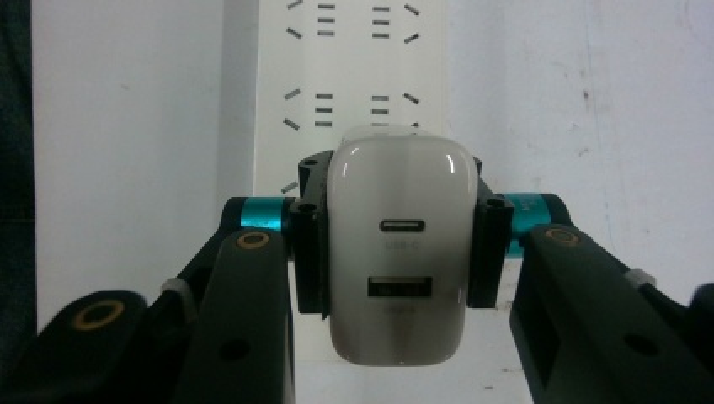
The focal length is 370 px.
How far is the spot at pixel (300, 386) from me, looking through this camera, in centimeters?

Roughly 18.5 centimeters from the viewpoint.

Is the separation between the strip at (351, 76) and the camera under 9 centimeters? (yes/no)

no

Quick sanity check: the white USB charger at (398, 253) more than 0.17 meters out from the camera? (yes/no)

no

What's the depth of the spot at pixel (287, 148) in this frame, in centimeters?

16.3 centimeters, roughly.

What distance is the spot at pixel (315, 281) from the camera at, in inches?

Maybe 3.5 inches.

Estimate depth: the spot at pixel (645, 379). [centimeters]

Looks like 4.5 centimeters.

